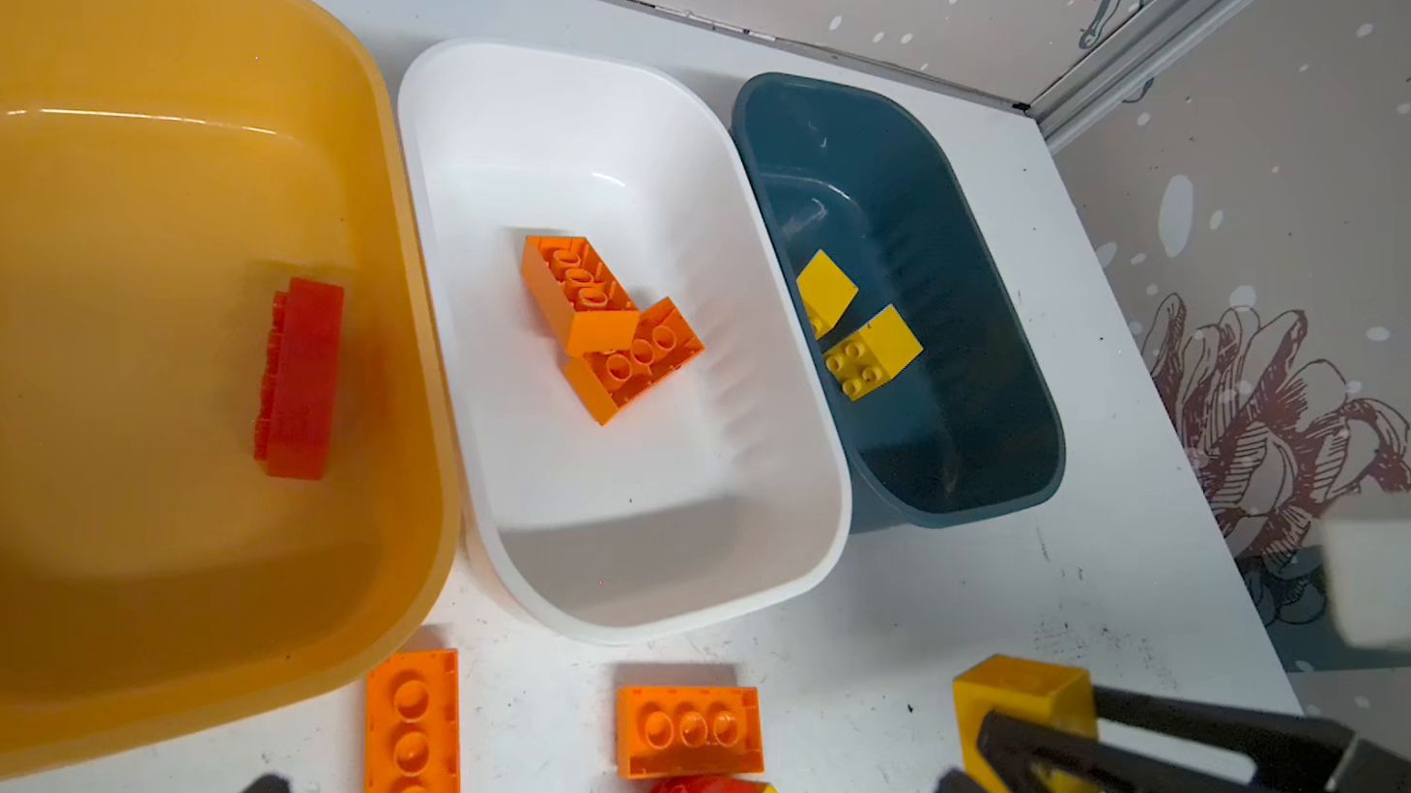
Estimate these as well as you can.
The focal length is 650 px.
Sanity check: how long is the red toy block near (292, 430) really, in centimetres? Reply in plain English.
Physically, the red toy block near (292, 430) is about 6.9 cm in length.
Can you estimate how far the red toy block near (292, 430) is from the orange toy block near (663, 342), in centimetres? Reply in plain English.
The orange toy block near (663, 342) and the red toy block near (292, 430) are 17.2 cm apart.
